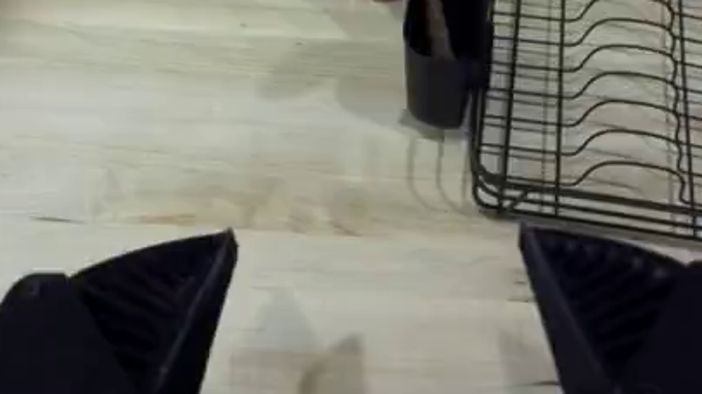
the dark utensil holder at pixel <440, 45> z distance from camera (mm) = 435
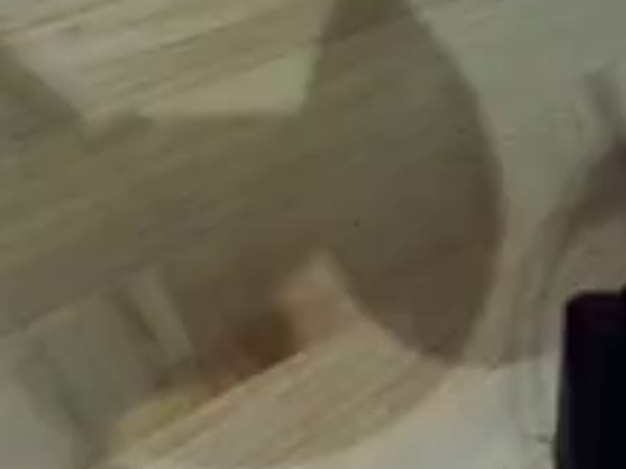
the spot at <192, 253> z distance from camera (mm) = 328
